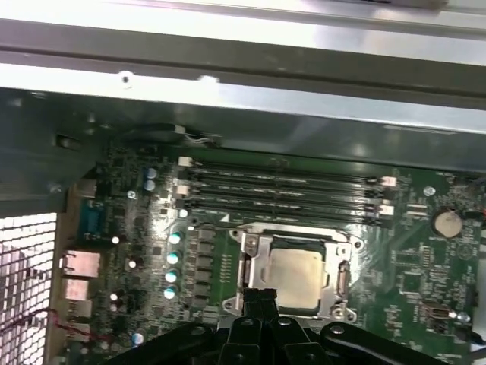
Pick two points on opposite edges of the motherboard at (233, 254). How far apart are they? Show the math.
Real size ≈ 30.3 cm
Opposite edges: (66, 254), (478, 254)
Size in the image = 478 − 66 = 412 px
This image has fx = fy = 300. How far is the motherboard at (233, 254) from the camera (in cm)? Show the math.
Depth = focal length × real size / size in the image = 300 × 30.3 / 412 = 22.1 cm
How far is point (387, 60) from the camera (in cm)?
8.2
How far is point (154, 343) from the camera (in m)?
0.098
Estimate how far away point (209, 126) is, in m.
0.180
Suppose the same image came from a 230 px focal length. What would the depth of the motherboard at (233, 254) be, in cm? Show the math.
Depth = focal length × real size / size in the image = 230 × 30.3 / 412 = 16.9 cm
